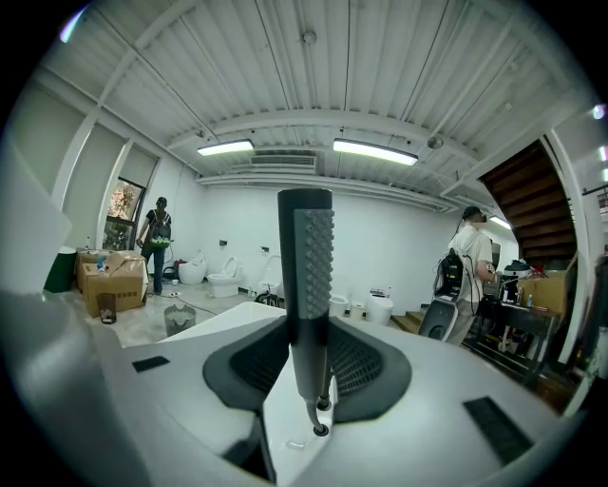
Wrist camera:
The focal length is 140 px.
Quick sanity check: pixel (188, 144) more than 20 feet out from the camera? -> No
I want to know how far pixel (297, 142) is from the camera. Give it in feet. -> 10.4 feet
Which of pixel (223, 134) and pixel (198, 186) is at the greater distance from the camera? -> Pixel (198, 186)
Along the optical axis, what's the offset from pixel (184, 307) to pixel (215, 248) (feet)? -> 10.3 feet
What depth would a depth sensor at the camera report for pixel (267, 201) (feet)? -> 15.3 feet
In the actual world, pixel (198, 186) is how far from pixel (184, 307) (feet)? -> 17.1 feet
